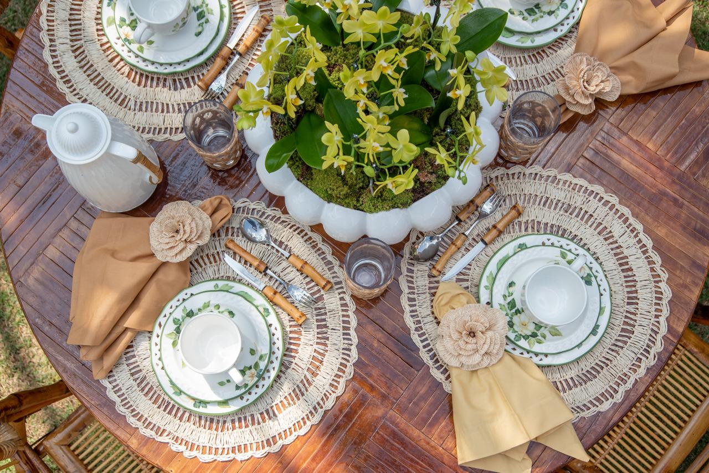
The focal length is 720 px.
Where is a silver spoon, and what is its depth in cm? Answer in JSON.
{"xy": [433, 242], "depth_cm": 103.2}
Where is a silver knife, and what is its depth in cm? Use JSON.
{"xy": [484, 241], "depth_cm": 104.2}
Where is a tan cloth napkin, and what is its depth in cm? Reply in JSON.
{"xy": [123, 283], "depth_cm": 99.4}
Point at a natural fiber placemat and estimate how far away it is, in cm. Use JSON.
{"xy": [605, 247], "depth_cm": 105.1}
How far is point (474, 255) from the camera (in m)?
1.042
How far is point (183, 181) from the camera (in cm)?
106.4
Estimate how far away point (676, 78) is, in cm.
108.6
